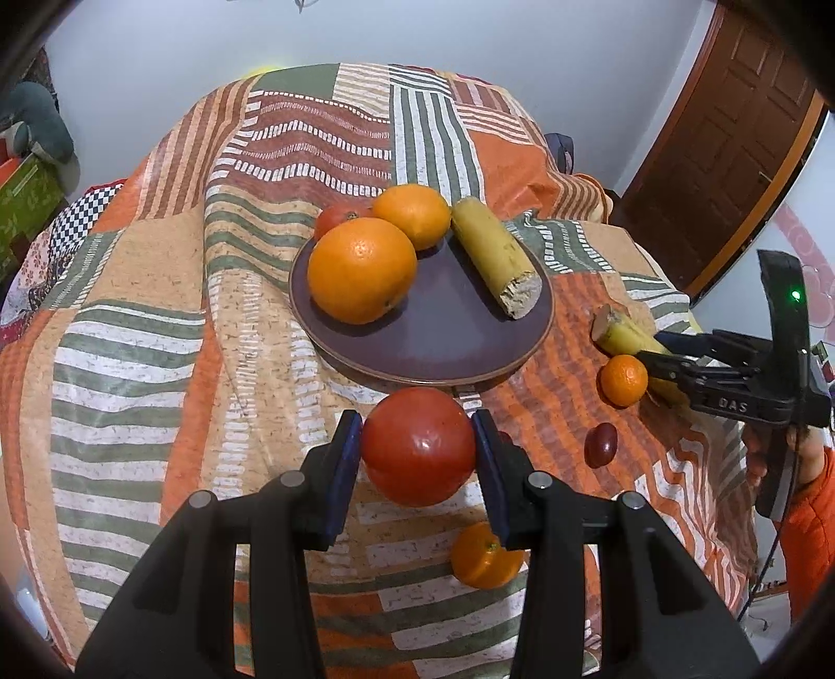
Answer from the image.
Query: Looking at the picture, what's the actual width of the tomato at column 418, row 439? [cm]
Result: 3.9
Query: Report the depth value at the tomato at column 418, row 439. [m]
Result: 0.098
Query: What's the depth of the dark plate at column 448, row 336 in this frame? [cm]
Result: 20.7
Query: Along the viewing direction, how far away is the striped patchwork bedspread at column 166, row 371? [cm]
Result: 16.5
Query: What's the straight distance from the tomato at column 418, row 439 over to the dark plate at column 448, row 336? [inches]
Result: 4.5
